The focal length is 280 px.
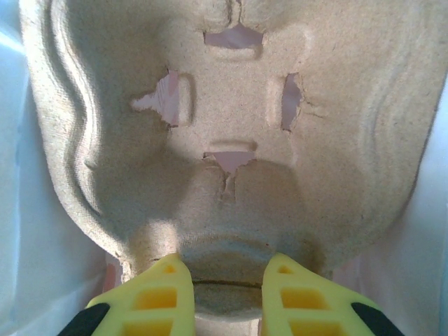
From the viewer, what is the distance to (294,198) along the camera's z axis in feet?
0.314

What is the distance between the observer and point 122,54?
0.264 feet

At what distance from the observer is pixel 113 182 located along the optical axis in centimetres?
8.7

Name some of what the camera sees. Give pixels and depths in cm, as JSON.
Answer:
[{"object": "brown pulp cup carrier", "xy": [231, 126], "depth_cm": 10.0}]

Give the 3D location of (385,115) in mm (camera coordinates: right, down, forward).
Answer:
(44, -15, 75)

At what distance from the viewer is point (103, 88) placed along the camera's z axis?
3.01 inches

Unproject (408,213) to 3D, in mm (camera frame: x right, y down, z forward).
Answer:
(58, 14, 85)

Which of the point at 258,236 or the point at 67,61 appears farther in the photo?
the point at 258,236

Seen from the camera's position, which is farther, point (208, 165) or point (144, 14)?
point (208, 165)

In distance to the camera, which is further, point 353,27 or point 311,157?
point 311,157

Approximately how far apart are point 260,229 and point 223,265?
0.66 inches

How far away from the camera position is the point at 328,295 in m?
0.065

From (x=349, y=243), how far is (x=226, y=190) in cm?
4.3

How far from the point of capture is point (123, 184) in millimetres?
90

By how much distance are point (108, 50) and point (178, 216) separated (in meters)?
0.054

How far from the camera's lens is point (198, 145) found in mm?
103

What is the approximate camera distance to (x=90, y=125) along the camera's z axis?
0.076 m

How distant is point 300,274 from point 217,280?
0.026m
